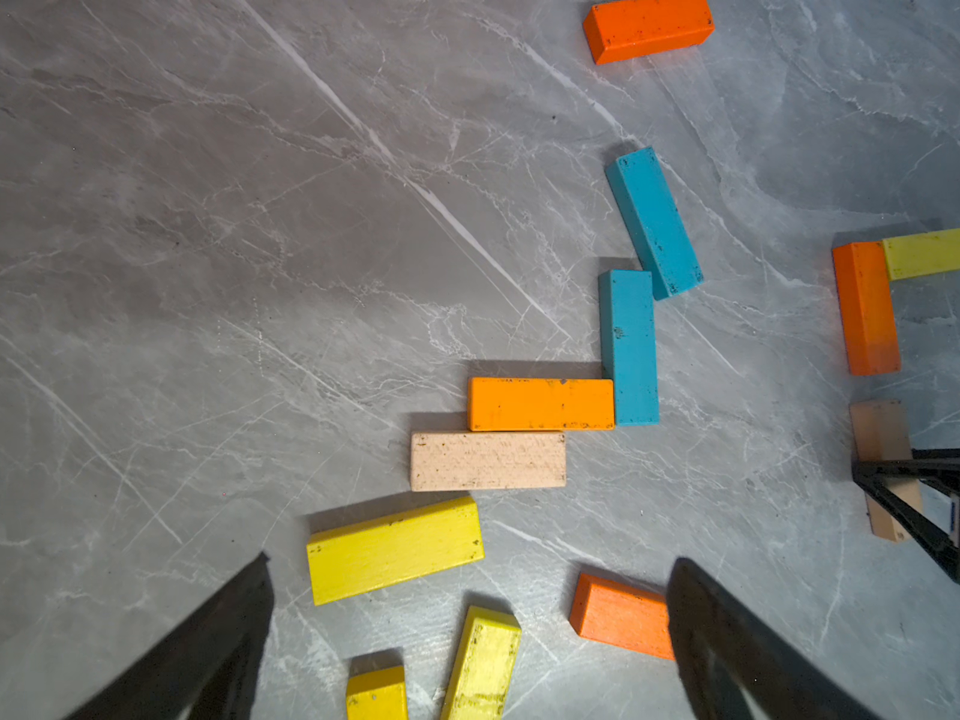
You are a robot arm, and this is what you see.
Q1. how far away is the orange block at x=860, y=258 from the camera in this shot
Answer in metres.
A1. 0.288 metres

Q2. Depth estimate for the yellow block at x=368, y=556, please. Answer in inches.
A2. 8.1 inches

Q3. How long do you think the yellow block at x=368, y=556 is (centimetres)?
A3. 8.7 centimetres

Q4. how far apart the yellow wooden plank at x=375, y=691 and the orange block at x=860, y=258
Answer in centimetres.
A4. 40.2 centimetres

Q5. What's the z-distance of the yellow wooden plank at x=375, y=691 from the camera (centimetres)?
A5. 20.2 centimetres

